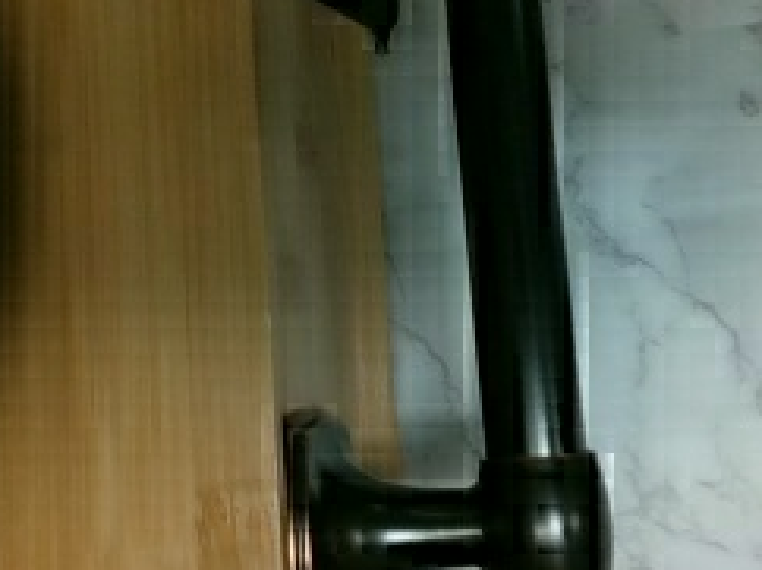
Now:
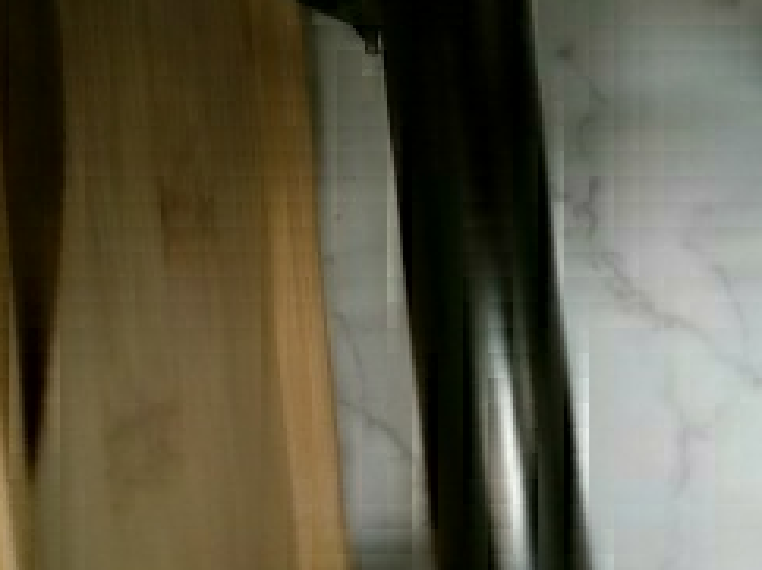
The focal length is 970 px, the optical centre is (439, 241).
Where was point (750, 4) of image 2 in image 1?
[689, 35]
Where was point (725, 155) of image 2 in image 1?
[672, 141]
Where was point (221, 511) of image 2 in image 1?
[323, 350]
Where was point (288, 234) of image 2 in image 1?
[356, 185]
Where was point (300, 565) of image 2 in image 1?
[362, 423]
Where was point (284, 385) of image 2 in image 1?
[353, 291]
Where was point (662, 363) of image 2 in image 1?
[627, 291]
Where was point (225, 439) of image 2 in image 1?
[324, 304]
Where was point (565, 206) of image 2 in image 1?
[556, 176]
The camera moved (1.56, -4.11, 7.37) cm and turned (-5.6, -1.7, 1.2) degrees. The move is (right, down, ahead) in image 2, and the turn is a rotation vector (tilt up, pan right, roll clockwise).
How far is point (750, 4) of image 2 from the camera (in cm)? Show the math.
Same point in image 1: (689, 35)
Lens distortion: small
Without the rotation = (689, 35) rotated by (5.6, 1.7, -1.2) degrees = (722, -74)
Shift in y = -74 - 4 = -78 px
Pixels from centre = -74 - 241 = -315 px
Depth = (focal length * move down - pixels from centre * move ahead) / shift = (970 * (-4.11) - (-315) * 7.37) / (-78) = (-3986.7 - (-2321.55)) / (-78) = -1665.15 / (-78) = 21.3 cm
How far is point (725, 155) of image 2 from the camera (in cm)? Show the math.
Same point in image 1: (672, 141)
Lens distortion: small
Without the rotation = (672, 141) rotated by (5.6, 1.7, -1.2) degrees = (703, 37)
Shift in y = 37 - 155 = -118 px
Pixels from centre = 37 - 241 = -204 px
Depth = (focal length * move down - pixels from centre * move ahead) / shift = (970 * (-4.11) - (-204) * 7.37) / (-118) = (-3986.7 - (-1503.48)) / (-118) = -2483.22 / (-118) = 21.0 cm
